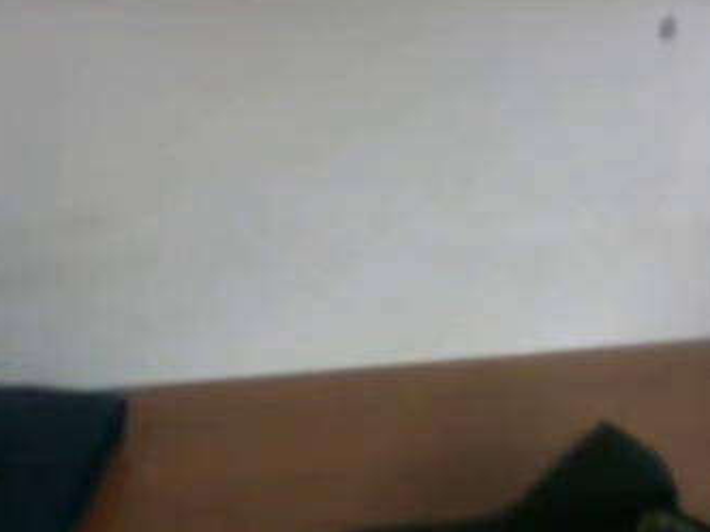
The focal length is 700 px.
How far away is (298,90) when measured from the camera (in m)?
0.591

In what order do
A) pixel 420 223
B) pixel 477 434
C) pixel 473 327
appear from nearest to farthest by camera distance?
pixel 477 434 < pixel 420 223 < pixel 473 327

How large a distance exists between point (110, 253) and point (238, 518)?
10.10 inches

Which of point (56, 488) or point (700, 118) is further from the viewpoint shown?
point (700, 118)

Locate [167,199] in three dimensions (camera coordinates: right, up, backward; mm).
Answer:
(-163, 57, -595)

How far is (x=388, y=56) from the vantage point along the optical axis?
0.602 metres

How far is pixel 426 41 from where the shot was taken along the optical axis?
1.987ft

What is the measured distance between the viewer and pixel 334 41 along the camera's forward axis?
0.585 metres

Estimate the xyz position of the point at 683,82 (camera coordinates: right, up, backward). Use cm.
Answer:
(30.5, 17.1, -68.5)

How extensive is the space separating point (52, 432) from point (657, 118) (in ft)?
2.004

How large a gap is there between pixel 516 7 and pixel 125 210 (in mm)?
377

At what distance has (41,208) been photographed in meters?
0.570

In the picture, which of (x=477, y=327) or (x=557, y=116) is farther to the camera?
(x=477, y=327)

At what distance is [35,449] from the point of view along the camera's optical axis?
48.7cm

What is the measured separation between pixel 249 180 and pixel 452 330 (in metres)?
0.264

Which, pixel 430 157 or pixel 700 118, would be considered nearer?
pixel 430 157

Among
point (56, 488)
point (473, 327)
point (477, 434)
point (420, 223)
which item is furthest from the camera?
point (473, 327)

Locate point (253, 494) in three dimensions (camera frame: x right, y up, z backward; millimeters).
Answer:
(-80, -179, -529)

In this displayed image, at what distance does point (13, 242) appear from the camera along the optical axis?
57.3 cm

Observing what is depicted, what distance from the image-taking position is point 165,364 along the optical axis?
2.142ft

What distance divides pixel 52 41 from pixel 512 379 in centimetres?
52.1

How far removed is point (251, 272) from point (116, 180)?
0.146 meters

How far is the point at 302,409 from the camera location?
64.1cm
